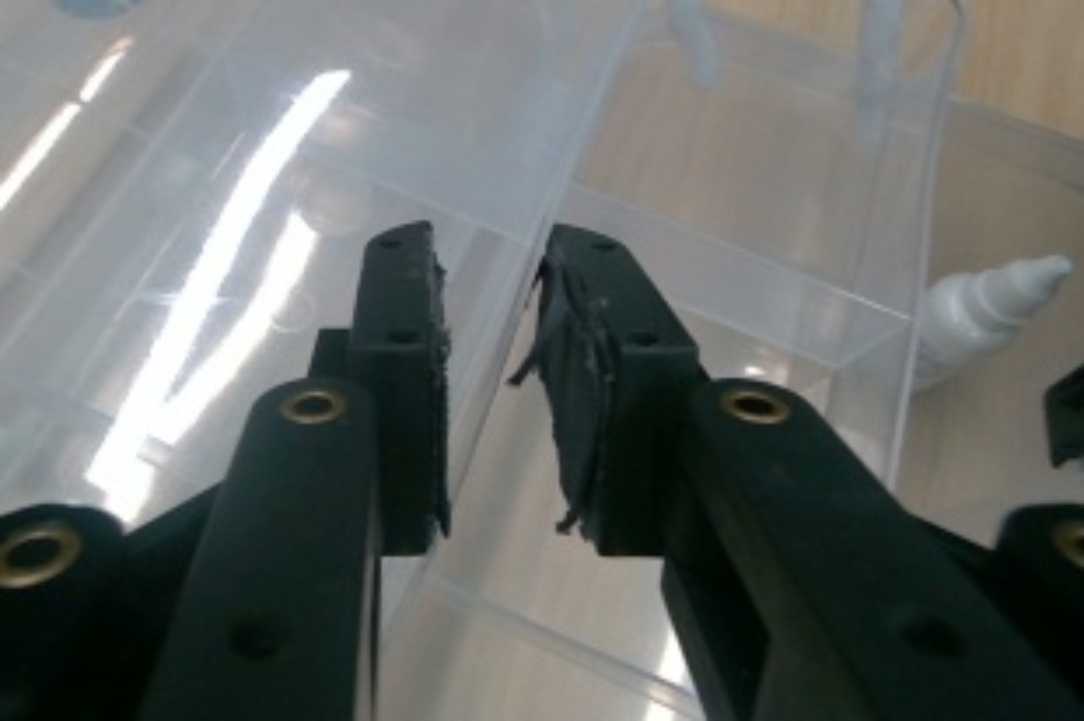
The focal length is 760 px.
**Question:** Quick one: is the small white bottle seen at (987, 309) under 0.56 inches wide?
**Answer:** No.

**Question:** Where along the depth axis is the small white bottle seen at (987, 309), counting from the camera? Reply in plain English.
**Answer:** Somewhere near 9.8 inches.

